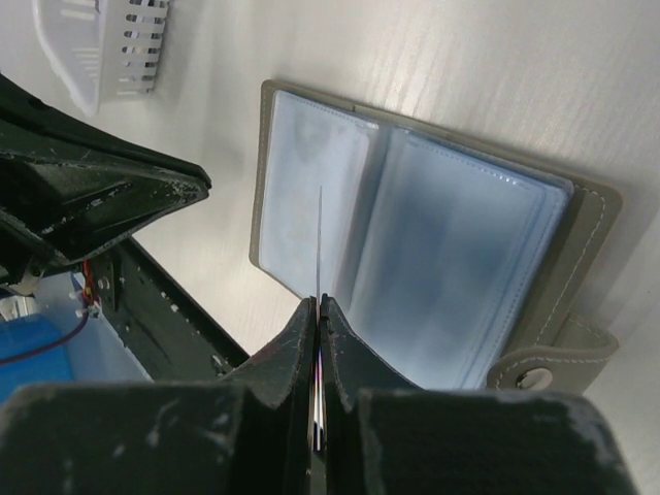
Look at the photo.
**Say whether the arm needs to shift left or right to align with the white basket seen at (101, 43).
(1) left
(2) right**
1

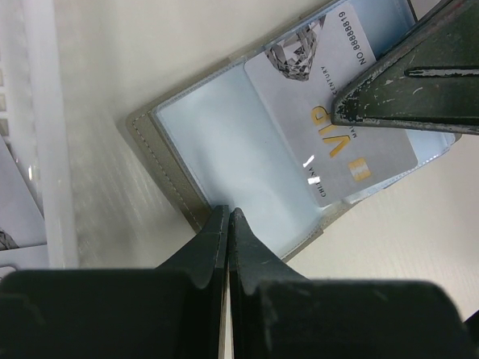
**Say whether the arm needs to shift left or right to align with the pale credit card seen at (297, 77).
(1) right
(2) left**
1

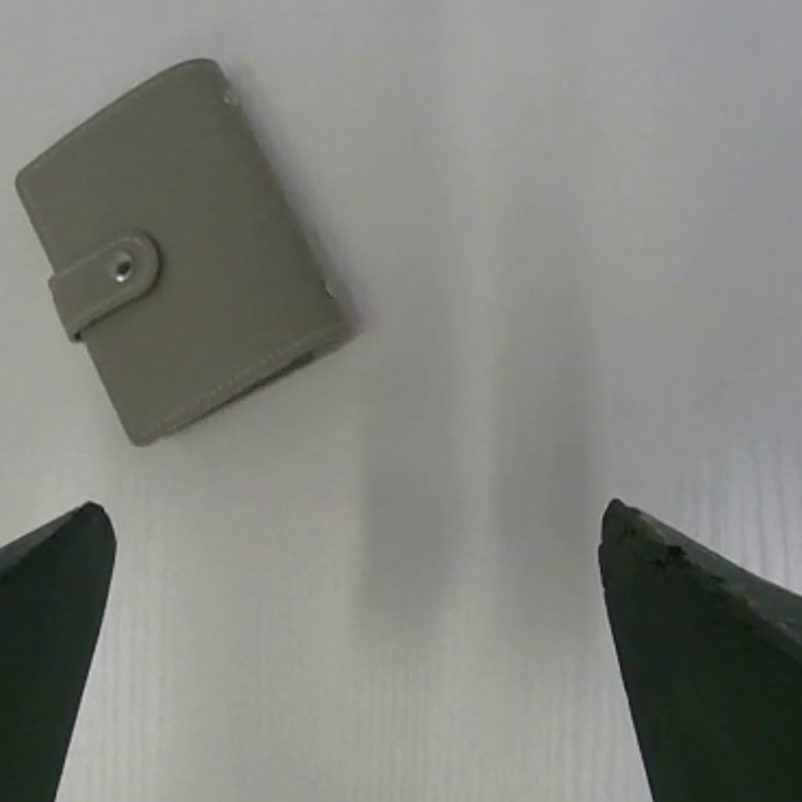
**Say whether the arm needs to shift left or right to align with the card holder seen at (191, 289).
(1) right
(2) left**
2

